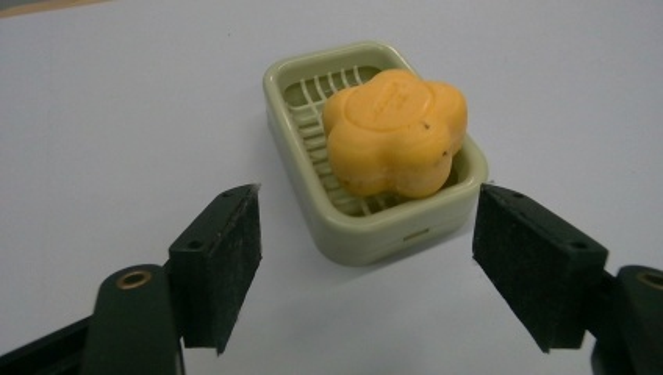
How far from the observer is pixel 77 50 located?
256 millimetres

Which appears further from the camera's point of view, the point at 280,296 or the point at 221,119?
the point at 221,119

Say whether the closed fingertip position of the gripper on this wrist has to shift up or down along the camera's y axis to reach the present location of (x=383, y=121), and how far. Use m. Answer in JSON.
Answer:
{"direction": "up", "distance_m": 0.034}

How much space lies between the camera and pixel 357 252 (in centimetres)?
15.0

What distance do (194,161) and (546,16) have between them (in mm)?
303

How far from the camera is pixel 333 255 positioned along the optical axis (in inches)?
6.18

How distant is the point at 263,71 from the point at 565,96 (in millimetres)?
208

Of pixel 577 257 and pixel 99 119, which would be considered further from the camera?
pixel 99 119

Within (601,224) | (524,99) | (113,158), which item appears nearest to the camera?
(601,224)

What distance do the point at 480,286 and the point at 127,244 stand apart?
17.1cm

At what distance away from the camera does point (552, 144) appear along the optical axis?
20.4 cm

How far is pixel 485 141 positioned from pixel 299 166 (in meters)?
0.120

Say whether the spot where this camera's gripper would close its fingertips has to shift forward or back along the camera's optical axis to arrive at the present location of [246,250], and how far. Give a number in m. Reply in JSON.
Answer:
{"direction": "back", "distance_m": 0.024}

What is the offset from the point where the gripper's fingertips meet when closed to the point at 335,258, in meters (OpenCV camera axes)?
(-0.008, 0.026, 0.045)

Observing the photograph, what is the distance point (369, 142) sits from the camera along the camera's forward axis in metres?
0.134

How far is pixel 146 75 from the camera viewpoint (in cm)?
23.9

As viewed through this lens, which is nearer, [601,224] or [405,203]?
[405,203]

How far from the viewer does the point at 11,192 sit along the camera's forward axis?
185mm

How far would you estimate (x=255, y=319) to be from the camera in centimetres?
14.8

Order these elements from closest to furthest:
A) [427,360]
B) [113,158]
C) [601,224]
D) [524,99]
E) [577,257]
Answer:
1. [577,257]
2. [427,360]
3. [601,224]
4. [113,158]
5. [524,99]

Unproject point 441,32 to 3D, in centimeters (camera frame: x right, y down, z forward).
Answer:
(8.8, -12.4, 27.0)

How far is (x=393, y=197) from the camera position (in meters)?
0.155

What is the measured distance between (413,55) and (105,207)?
0.224m

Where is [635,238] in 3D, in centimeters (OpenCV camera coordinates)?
(15.3, 2.5, 16.9)

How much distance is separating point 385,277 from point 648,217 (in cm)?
14.4

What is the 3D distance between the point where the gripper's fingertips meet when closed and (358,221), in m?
0.026

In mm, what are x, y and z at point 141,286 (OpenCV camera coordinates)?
(-37, 19, 65)
